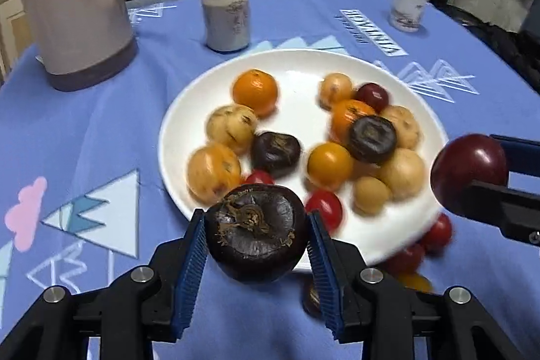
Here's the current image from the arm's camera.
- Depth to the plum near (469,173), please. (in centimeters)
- I'd say 10.7 cm.
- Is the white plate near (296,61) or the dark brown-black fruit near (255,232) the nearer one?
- The nearer one is the dark brown-black fruit.
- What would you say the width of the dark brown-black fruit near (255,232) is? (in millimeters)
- Roughly 38 mm.
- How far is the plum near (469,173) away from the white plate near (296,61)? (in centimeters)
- Roughly 26.6 cm.
